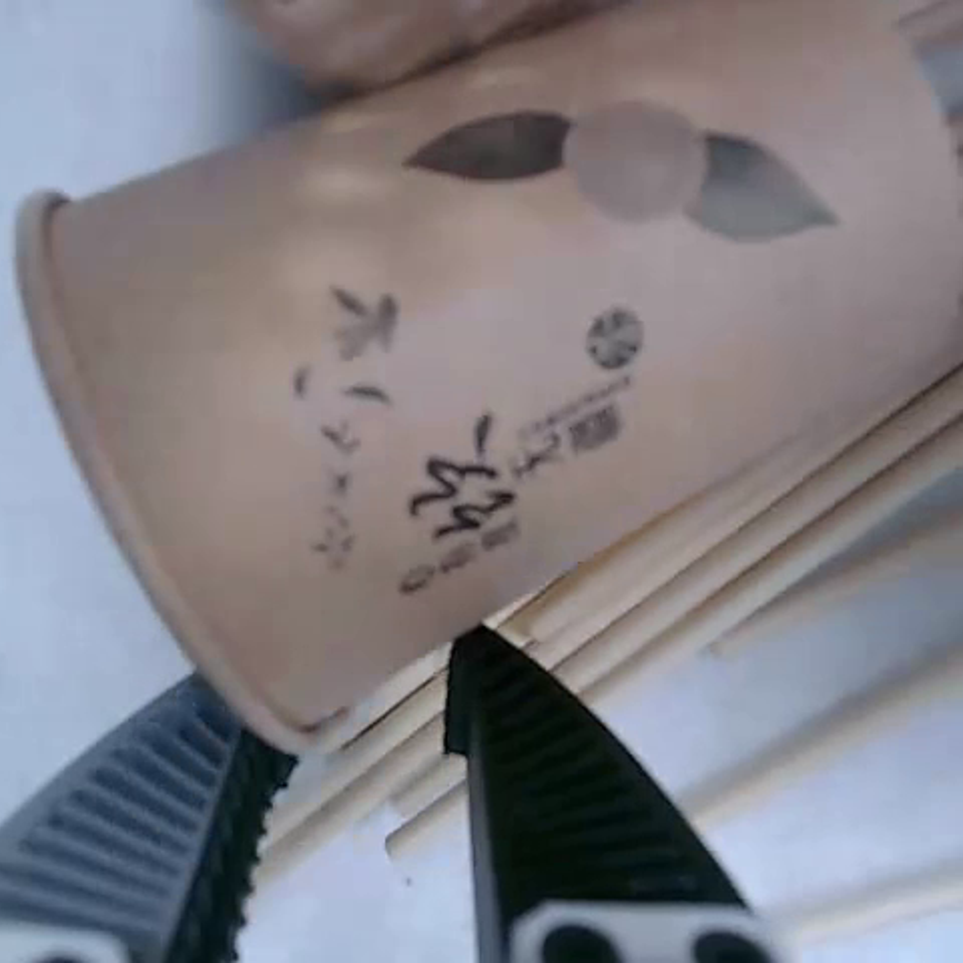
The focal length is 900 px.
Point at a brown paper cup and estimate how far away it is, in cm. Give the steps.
Pixel: (382, 360)
Endpoints: (100, 494), (962, 215)
Size in the image = sqrt((962 - 100)^2 + (494 - 215)^2) = 906 px
Physical size: about 9.6 cm
Distance = focal length * physical size / size in the image = 900 * 9.6 / 906 = 9.5 cm
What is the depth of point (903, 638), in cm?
15.5
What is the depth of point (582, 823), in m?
0.09
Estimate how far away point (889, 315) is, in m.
0.10
